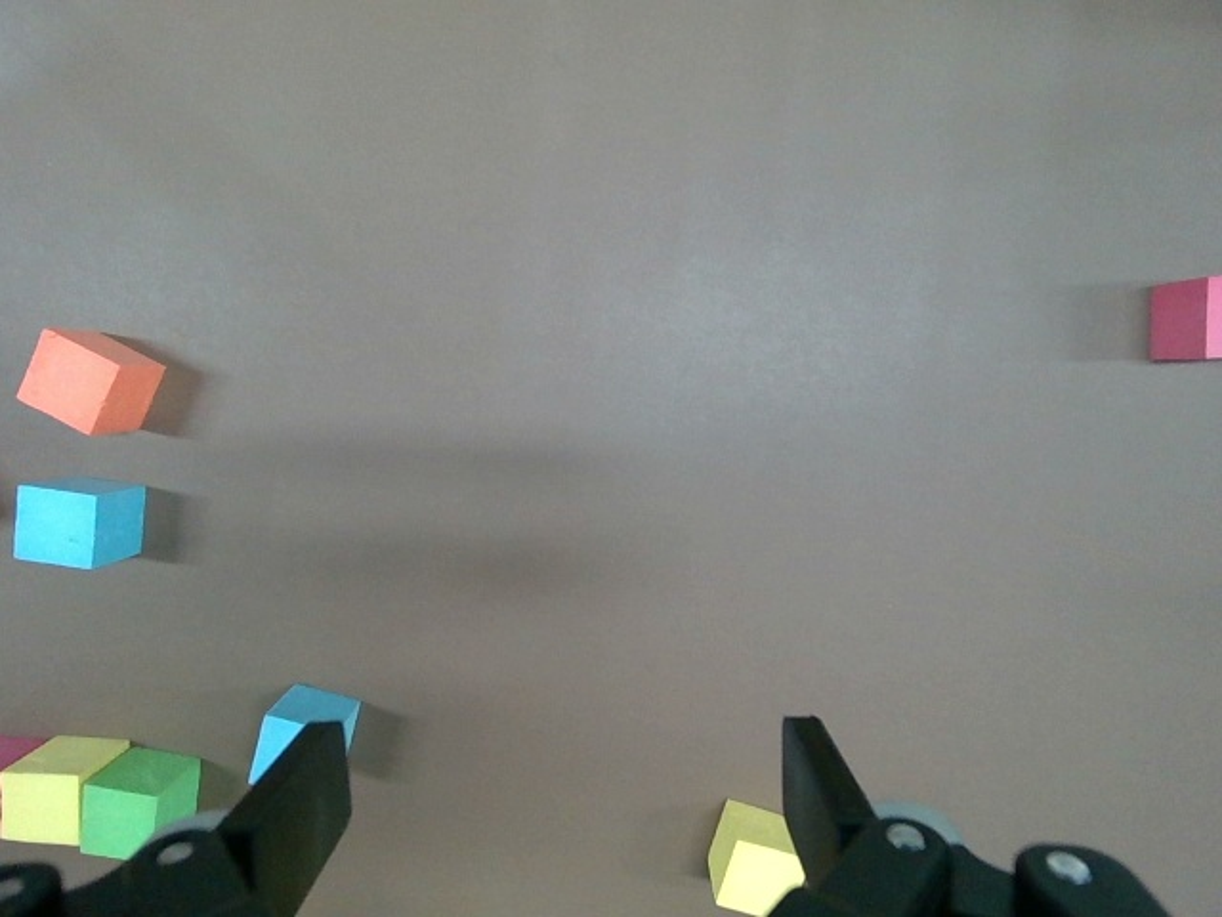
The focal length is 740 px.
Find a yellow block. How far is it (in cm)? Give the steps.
Pixel: (41, 788)
Endpoints: (59, 844), (66, 737)
Size in the image = √((66 − 59)² + (844 − 737)²) = 107 px
Real size ≈ 8.3 cm
Depth = focal length × real size ÷ size in the image = 740 × 8.3 ÷ 107 = 57.4 cm
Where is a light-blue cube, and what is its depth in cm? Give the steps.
Pixel: (83, 524)
Endpoints: (77, 568), (82, 478)
Size in the image = √((82 − 77)² + (568 − 478)²) = 90 px
Real size ≈ 7.2 cm
Depth = focal length × real size ÷ size in the image = 740 × 7.2 ÷ 90 = 59.2 cm
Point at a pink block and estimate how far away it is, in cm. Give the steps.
Pixel: (1186, 306)
Endpoints: (1185, 281), (1185, 360)
Size in the image = 360 − 281 = 79 px
Real size ≈ 5.9 cm
Depth = focal length × real size ÷ size in the image = 740 × 5.9 ÷ 79 = 55.3 cm
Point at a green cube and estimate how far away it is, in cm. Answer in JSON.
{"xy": [146, 788], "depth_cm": 59.4}
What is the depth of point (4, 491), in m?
0.622
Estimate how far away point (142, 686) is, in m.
0.638
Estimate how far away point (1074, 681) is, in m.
0.624
